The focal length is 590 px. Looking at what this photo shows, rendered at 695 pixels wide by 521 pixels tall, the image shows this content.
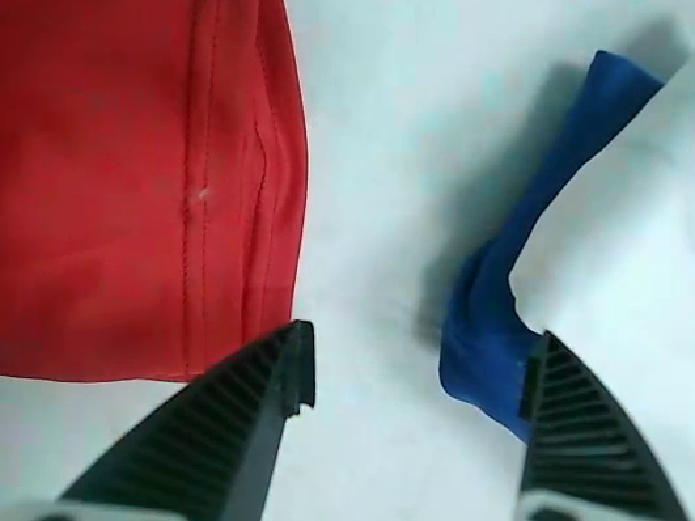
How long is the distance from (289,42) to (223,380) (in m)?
0.118

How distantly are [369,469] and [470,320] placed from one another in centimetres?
8.0

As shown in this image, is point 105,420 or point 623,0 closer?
point 623,0

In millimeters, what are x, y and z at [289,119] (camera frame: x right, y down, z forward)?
(-19, -46, 191)

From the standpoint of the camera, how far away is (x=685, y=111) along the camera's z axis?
0.158m

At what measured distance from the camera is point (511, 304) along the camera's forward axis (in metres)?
0.185

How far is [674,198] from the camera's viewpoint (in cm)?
15.2

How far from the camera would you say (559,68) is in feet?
0.642

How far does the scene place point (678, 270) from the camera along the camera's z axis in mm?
155

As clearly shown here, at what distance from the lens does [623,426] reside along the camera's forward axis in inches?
3.80

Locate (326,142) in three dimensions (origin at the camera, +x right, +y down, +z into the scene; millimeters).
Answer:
(-7, -40, 199)

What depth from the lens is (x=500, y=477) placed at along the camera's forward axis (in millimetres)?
235

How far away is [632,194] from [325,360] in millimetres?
119

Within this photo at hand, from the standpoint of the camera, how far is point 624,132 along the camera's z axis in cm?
16.7

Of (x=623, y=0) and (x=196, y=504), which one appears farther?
(x=623, y=0)

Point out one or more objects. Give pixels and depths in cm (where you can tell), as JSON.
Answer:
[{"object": "blue shirt", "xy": [492, 322], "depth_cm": 18.8}, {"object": "red shirt", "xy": [87, 139]}, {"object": "white shirt", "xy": [664, 203], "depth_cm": 15.2}]

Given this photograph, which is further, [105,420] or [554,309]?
[105,420]

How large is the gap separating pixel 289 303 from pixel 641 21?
151mm
